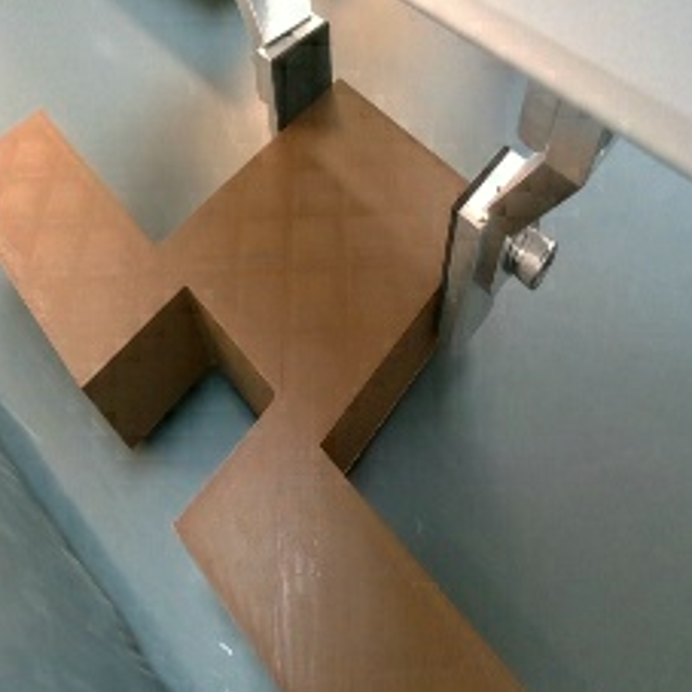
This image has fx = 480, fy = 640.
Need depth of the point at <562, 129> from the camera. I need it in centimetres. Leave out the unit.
8.8
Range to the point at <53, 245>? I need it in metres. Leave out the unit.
0.131
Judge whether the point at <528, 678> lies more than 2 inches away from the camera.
Yes.
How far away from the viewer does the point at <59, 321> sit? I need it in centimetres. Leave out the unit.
12.2
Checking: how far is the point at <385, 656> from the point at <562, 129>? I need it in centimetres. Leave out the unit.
8.2
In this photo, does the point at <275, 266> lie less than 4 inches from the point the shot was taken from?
No.
